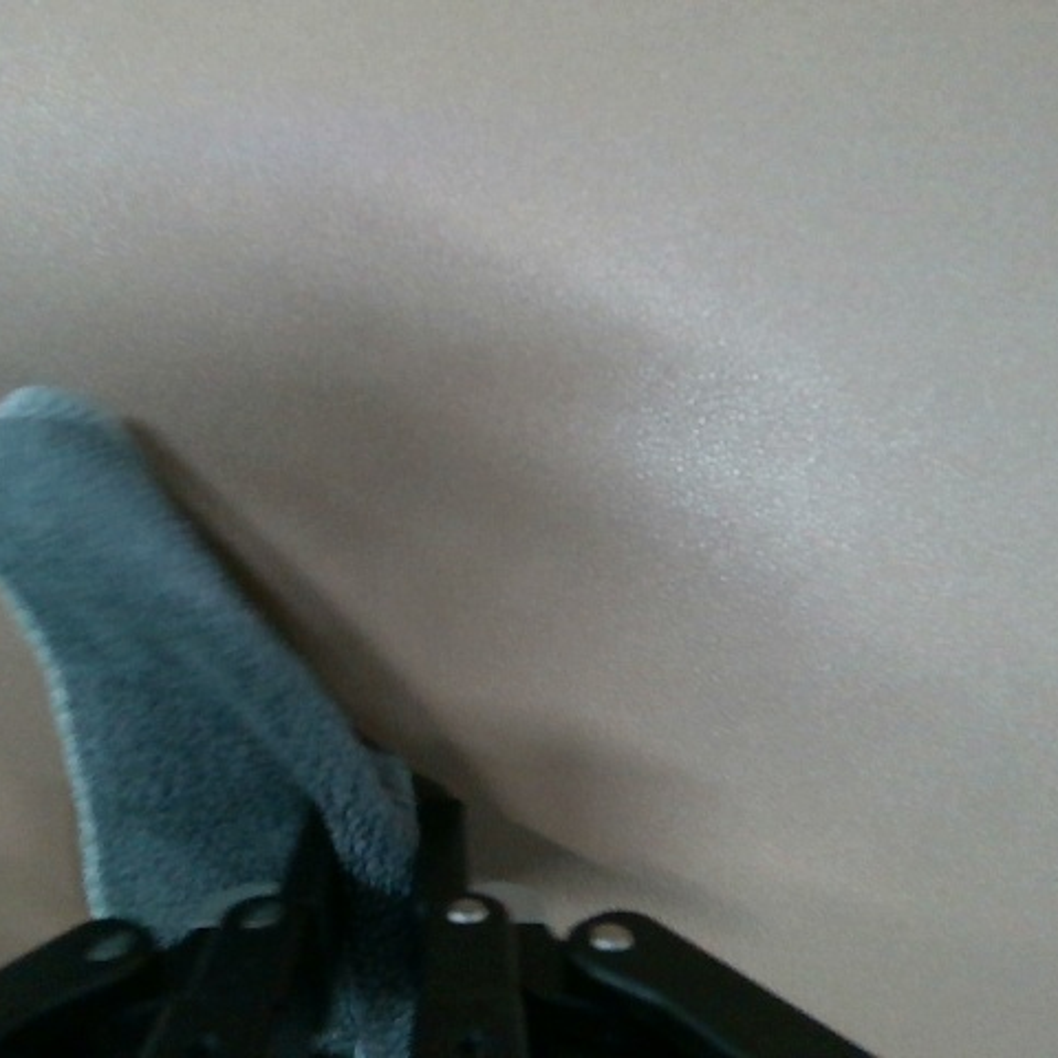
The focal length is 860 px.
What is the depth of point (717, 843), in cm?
14.8
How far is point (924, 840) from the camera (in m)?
0.145
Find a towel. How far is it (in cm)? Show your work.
Position in the image: (206, 743)
Endpoints: (80, 829), (295, 652)
Span in the image = √((295 - 80)² + (829 - 652)²) = 278 px
Real span ≈ 4.8 cm
Depth = focal length × real span / span in the image = 860 × 4.8 / 278 = 14.8 cm
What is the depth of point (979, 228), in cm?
13.0
